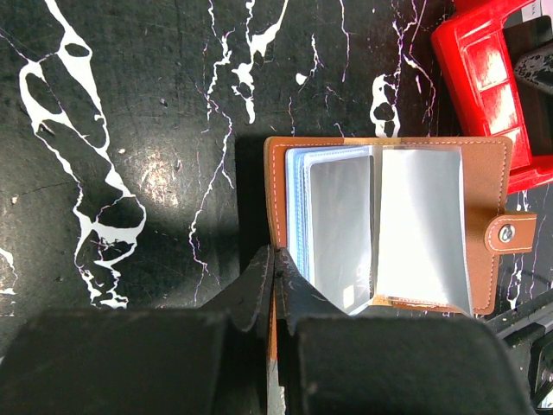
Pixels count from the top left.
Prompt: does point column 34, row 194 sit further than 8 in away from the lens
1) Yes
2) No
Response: 2

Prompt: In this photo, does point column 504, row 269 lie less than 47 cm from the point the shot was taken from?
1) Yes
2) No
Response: 1

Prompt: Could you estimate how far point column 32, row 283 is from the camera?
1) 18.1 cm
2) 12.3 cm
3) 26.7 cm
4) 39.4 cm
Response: 2

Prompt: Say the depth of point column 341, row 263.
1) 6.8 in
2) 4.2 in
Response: 1

